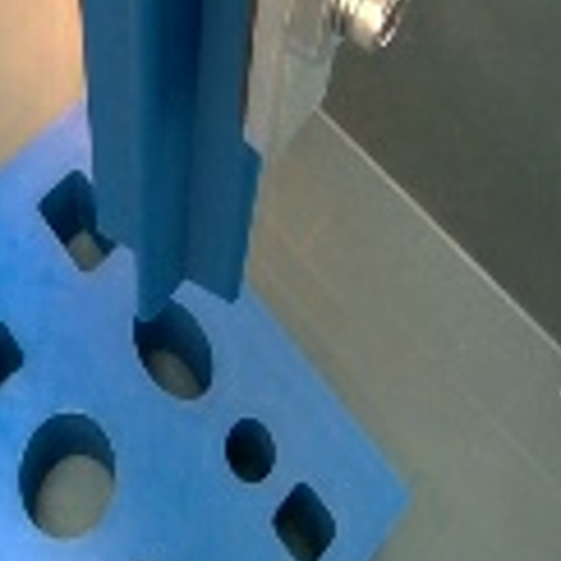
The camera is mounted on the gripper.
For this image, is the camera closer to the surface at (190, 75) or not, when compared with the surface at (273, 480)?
Yes.
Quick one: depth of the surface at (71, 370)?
The depth is 0.341 m.
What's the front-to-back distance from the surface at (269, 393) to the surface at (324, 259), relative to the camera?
That's about 0.089 m.
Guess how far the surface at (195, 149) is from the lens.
Around 0.153 m.
